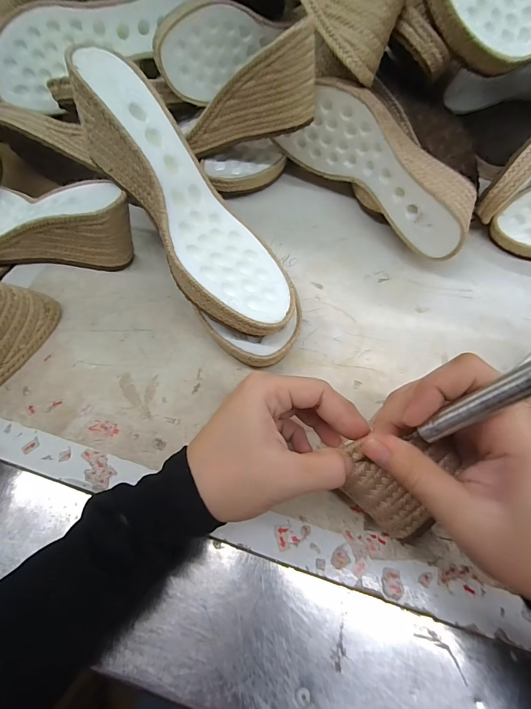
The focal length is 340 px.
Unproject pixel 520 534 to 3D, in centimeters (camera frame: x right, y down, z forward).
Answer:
(10.8, 7.6, 14.6)

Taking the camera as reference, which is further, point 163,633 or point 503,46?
point 503,46

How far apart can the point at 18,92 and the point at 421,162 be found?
421 mm

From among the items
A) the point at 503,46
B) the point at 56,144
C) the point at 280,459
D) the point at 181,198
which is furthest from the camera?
the point at 56,144

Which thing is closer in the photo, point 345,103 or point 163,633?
point 163,633

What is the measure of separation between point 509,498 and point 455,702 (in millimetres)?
160

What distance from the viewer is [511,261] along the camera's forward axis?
1.160ft

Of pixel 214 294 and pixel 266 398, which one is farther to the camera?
pixel 214 294

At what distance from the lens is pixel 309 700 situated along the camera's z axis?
0.205 meters

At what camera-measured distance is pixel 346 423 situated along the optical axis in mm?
205

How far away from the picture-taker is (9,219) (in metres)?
0.335

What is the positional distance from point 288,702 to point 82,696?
2.821 ft

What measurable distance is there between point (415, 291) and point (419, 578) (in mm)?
236

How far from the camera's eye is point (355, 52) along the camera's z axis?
286 mm

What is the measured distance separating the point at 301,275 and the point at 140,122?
0.585ft

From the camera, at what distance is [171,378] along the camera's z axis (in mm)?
282

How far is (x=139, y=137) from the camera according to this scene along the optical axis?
0.248m

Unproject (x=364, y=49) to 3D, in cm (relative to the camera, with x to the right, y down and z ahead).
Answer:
(8.2, -25.2, 28.5)

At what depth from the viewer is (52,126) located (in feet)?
1.133

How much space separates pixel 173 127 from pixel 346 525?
321 mm

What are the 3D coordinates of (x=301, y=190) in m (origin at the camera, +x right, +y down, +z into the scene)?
(0.041, -0.186, 0.390)

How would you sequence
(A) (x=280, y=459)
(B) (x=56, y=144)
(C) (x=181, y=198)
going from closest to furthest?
(A) (x=280, y=459), (C) (x=181, y=198), (B) (x=56, y=144)

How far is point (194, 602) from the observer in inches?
8.93
